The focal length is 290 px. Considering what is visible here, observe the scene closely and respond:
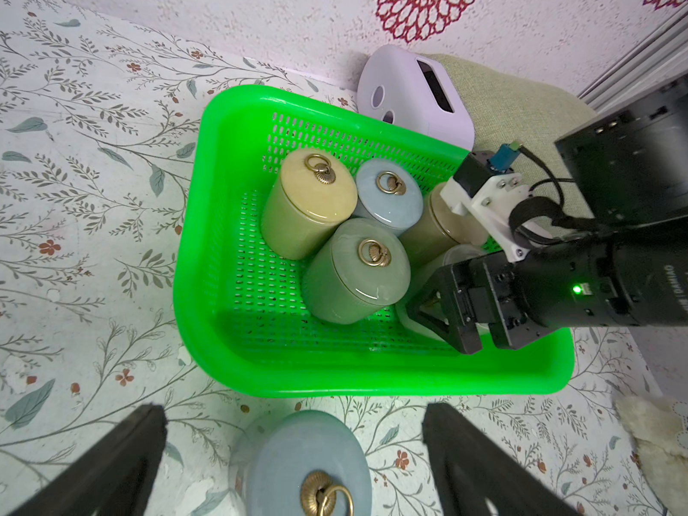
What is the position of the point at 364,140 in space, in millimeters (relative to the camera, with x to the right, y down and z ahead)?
(20, -126, 335)

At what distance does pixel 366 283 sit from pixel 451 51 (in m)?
0.49

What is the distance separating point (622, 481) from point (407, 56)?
590mm

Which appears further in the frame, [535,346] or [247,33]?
[247,33]

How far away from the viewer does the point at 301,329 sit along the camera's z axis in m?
0.29

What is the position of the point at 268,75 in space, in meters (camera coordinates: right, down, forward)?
(-0.118, -0.265, 0.432)

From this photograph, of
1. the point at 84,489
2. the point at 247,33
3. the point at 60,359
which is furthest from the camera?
the point at 247,33

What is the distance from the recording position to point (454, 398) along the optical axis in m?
0.35

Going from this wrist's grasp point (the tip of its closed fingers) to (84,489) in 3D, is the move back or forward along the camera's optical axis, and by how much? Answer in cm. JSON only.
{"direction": "back", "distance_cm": 4.0}

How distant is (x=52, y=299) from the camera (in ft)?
0.67

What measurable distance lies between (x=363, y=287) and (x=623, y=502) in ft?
1.44

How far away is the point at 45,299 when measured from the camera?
0.20m

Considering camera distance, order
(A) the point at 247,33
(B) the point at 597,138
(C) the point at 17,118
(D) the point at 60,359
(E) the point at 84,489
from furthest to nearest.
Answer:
(A) the point at 247,33, (C) the point at 17,118, (D) the point at 60,359, (B) the point at 597,138, (E) the point at 84,489

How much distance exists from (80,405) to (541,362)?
16.32 inches

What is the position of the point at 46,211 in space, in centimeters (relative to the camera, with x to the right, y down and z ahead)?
(-27.0, -4.0, 22.4)

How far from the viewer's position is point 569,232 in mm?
230

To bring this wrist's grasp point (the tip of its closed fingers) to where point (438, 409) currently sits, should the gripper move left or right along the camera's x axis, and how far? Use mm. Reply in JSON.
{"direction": "right", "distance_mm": 45}

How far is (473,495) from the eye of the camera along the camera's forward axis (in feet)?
0.28

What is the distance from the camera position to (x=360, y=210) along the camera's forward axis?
0.956 feet

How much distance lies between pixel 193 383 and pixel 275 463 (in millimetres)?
110

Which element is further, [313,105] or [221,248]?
[313,105]

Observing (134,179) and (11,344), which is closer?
(11,344)

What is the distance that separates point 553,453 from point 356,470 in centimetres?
32.5

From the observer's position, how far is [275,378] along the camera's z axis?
0.17 metres

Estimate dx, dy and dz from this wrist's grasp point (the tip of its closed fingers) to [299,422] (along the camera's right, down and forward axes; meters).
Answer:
(-0.015, 0.048, 0.086)

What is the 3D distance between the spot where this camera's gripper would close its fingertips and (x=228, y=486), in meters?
0.18

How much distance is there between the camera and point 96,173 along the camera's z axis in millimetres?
258
